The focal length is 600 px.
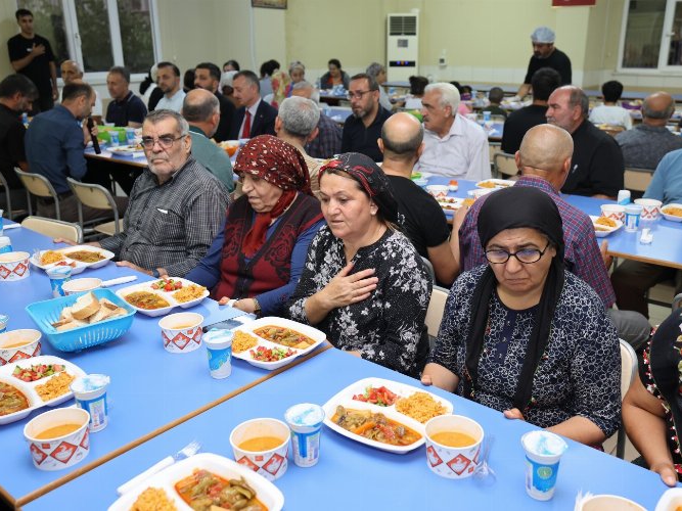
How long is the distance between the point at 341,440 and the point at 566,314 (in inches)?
29.6

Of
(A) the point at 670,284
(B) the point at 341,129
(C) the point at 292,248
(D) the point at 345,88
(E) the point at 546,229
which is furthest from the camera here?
(D) the point at 345,88

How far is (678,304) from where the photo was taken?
2.45 m

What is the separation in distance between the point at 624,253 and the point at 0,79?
8.94m

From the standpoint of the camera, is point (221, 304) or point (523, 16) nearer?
point (221, 304)

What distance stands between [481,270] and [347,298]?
51 cm

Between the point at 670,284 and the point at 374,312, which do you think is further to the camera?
the point at 670,284

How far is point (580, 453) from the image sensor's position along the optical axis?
1431mm

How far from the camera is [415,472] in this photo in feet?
4.58

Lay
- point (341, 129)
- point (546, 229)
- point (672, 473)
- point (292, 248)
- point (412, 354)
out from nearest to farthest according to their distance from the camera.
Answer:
1. point (672, 473)
2. point (546, 229)
3. point (412, 354)
4. point (292, 248)
5. point (341, 129)

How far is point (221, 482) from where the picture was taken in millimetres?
1296

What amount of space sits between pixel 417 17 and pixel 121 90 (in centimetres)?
702

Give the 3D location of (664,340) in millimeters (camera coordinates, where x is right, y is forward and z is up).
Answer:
(851, 1554, -225)

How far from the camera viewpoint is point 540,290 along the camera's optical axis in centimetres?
178

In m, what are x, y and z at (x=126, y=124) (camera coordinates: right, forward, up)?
(-2.70, 7.53, 1.65)

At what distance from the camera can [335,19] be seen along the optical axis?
1210 cm

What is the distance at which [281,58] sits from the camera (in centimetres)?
1129

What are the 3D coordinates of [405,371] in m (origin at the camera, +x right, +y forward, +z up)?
(0.23, 2.14, -0.42)

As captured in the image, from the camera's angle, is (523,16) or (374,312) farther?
(523,16)

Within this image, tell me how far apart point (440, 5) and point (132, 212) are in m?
10.6

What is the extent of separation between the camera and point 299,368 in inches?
74.3

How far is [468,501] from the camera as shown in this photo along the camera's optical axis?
1.30 metres

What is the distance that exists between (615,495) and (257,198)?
1.90m
